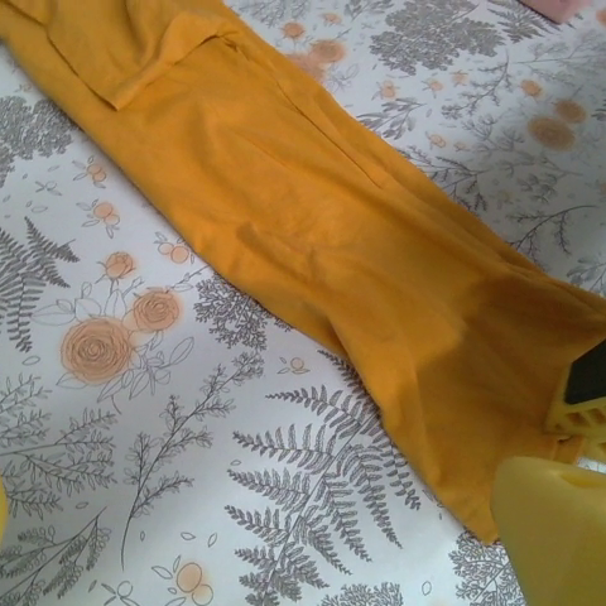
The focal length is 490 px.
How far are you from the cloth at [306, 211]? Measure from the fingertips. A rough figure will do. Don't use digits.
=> ten inches
